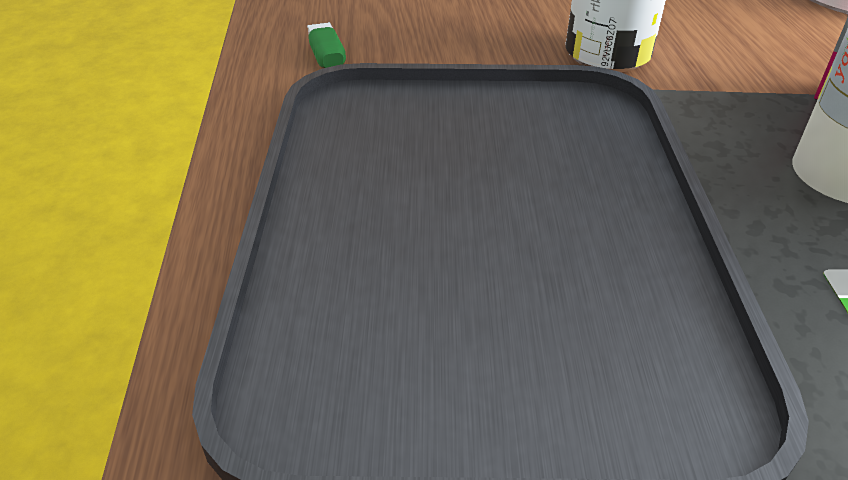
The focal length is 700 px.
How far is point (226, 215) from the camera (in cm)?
36.9
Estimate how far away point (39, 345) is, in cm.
107.4
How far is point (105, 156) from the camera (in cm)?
145.3
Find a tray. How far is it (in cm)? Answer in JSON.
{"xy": [488, 292], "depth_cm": 32.1}
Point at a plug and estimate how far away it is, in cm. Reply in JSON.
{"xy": [326, 45], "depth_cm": 48.4}
